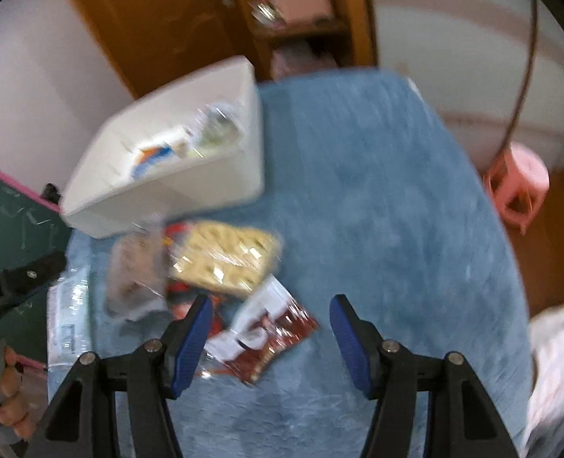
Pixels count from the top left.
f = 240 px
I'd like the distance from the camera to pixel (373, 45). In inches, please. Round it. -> Roughly 20 in
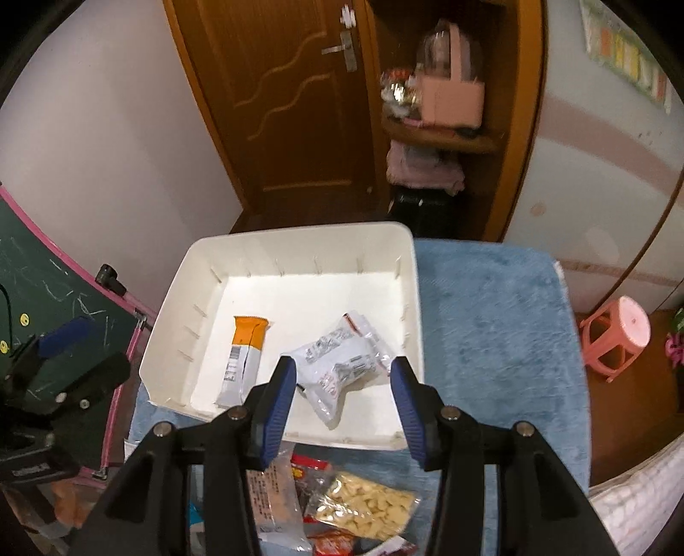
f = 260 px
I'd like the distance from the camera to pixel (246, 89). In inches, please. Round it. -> Roughly 35 in
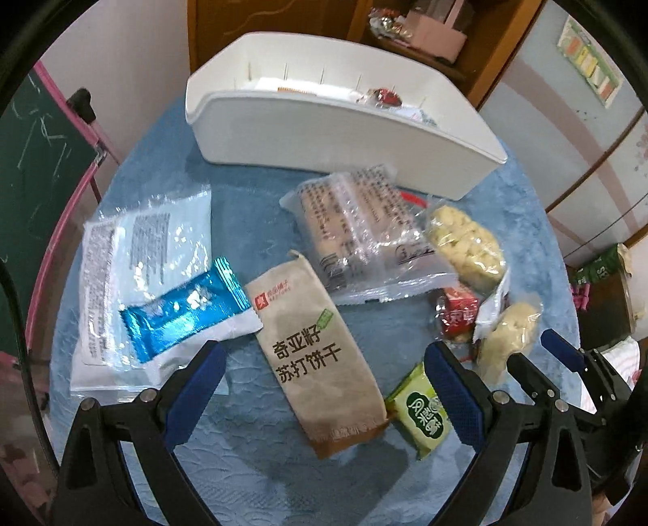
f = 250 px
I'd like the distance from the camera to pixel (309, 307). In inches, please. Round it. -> Roughly 6 in
